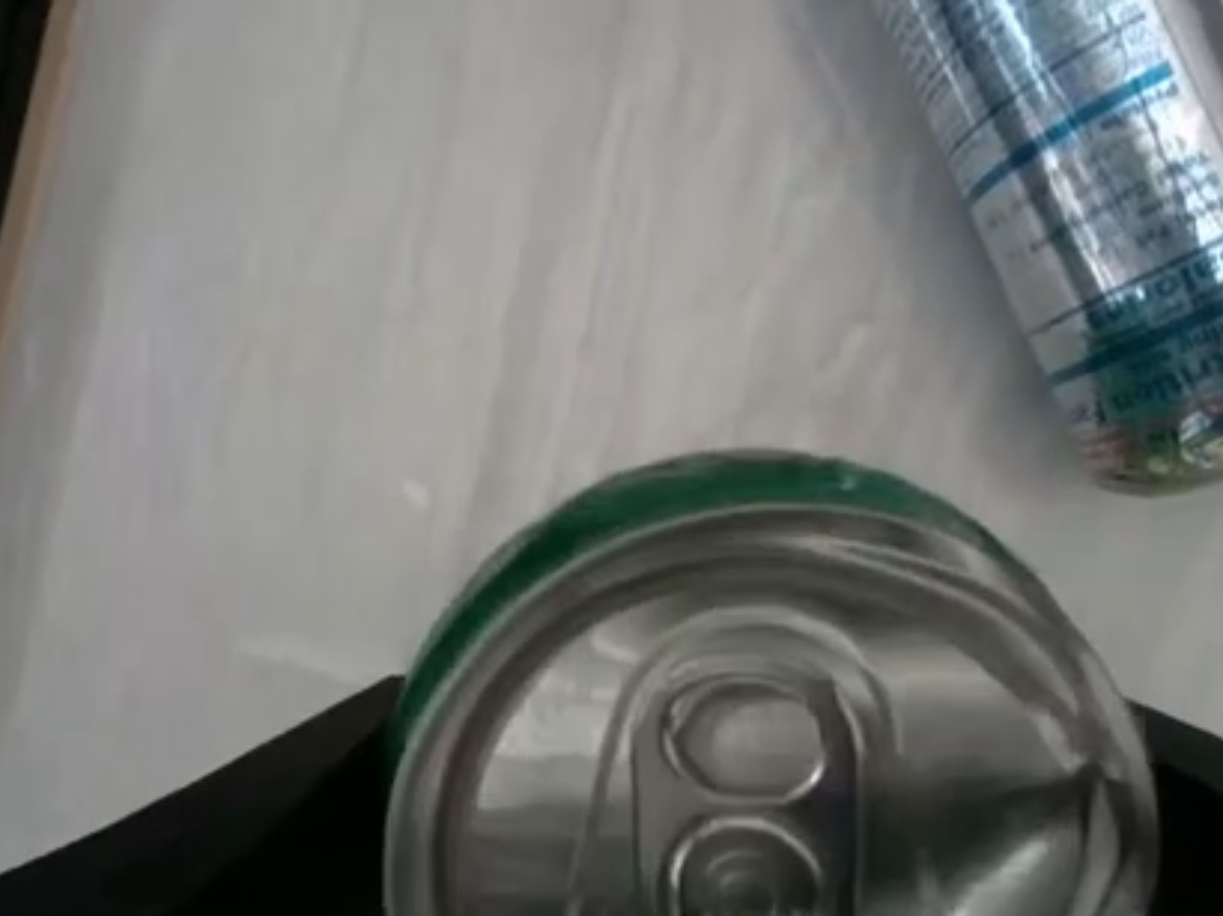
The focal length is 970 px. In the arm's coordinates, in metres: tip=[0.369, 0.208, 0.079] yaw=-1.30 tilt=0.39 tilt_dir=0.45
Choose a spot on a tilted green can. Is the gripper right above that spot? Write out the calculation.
Tilted green can: at (768, 807)
Spot straight below the gripper: (718, 714)
Error right in the picture ≈ 0.003 m
Error up in the picture ≈ -0.002 m
Picture right, in the arm's axes = (cos(yaw), sin(yaw)) = (cos(-1.30), sin(-1.30)) = (0.267, -0.964)
Picture up, in the arm's axes = (-sin(yaw), cos(yaw)) = (0.964, 0.267)
Move = error right * picture right + error up * picture up = 0.003 * (0.267, -0.964) + (-0.002) * (0.964, 0.267) = (-0.001, -0.003) m
New position = tip + move = (0.369, 0.208) + (-0.001, -0.003) = (0.368, 0.205) m
Distance to move = sqrt((-0.001)^2 + (-0.003)^2) = 0.003 m
Lined up (within 0.02 m)? 0.003 < 0.02, so yes
